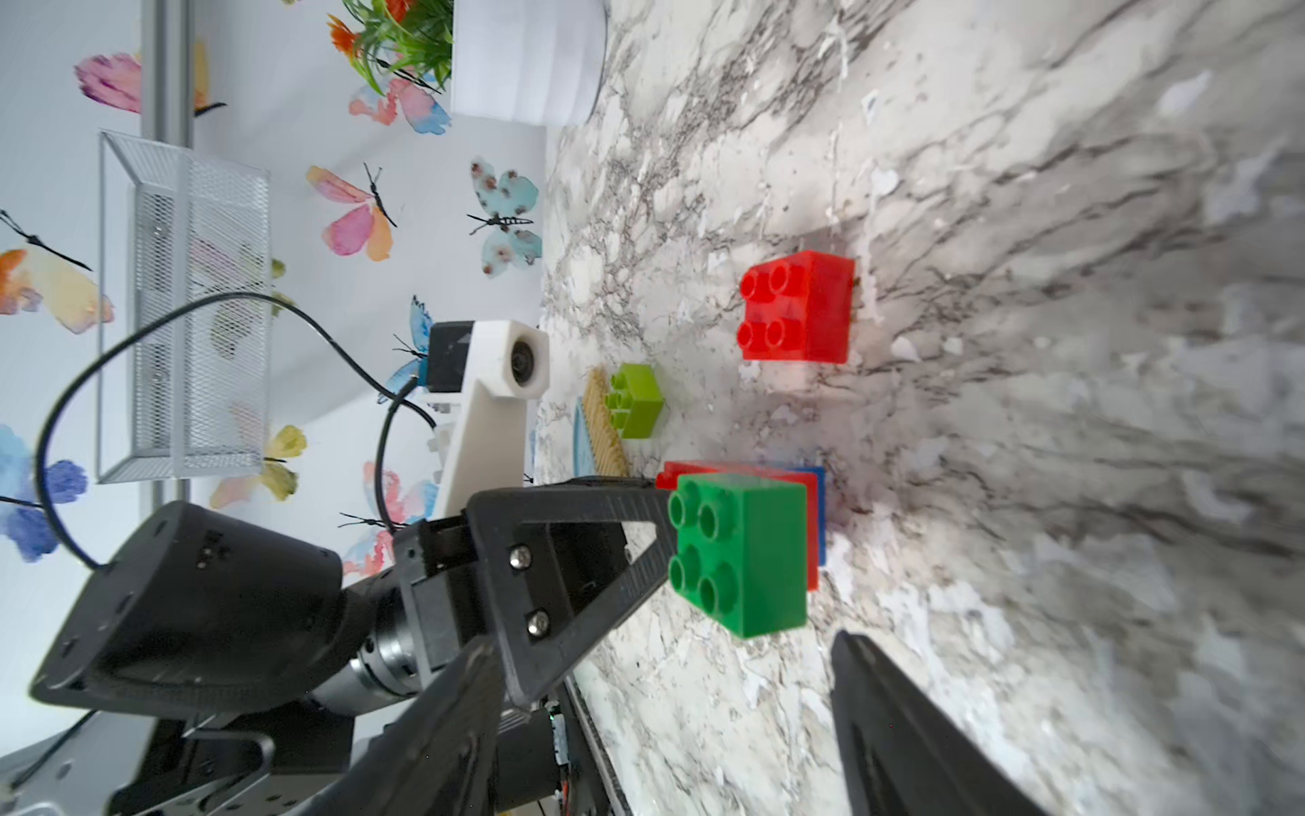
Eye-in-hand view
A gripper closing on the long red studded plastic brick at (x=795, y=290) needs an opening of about 1.4 inches.
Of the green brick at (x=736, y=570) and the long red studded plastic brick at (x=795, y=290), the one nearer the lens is the green brick.
